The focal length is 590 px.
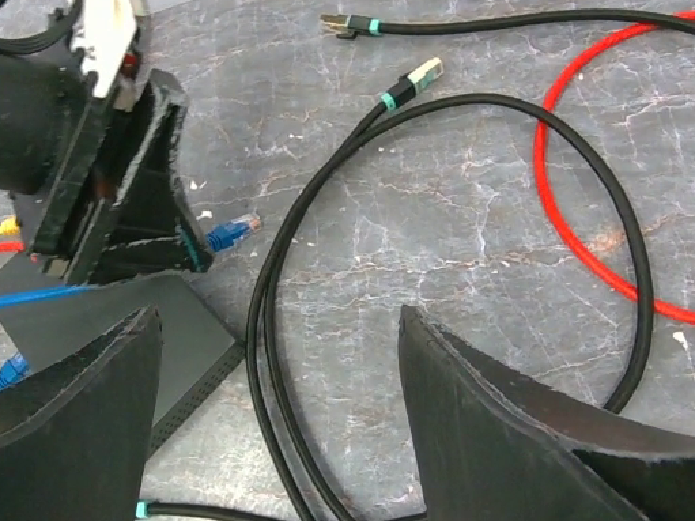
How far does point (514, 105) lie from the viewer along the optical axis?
0.344 meters

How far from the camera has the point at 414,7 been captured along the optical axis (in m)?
0.400

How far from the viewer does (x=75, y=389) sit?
8.7cm

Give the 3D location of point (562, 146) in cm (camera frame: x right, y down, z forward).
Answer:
(11.9, -6.4, 34.1)

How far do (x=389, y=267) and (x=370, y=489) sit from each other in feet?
0.384

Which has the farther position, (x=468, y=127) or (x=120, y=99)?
(x=468, y=127)

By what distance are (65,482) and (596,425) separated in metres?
0.073

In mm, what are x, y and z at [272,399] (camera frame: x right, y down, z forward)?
(-41, 76, 319)

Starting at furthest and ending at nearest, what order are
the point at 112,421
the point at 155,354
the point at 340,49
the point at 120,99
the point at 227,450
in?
1. the point at 340,49
2. the point at 227,450
3. the point at 120,99
4. the point at 155,354
5. the point at 112,421

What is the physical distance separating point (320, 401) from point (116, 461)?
0.214m

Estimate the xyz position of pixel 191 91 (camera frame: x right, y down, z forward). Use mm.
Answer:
(-113, -122, 413)

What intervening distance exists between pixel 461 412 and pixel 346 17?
1.162 feet

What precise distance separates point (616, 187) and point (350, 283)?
14.6cm

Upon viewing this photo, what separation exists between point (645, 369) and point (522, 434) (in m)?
0.248

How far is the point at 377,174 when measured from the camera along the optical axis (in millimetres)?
358

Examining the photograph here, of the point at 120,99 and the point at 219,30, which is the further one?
the point at 219,30

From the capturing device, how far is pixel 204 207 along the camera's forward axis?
374 mm

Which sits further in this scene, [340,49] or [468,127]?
[340,49]

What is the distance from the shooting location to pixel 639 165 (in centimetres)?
32.9

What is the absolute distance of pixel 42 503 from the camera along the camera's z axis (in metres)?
0.073

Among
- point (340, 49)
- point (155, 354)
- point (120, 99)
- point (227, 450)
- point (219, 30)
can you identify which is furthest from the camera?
point (219, 30)

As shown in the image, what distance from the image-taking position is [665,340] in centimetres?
29.4

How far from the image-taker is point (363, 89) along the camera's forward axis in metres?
0.383
